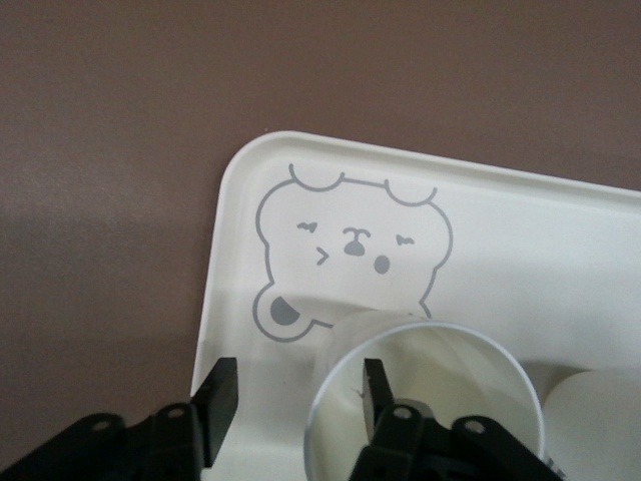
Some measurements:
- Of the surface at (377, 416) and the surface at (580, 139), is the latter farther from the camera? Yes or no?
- Yes.
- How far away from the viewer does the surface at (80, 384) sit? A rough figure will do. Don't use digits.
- Seven inches.
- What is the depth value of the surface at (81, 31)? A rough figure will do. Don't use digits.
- Eight inches.
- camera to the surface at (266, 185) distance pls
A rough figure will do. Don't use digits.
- Eight inches.
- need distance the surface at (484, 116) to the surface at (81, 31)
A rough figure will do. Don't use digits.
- Eight inches.
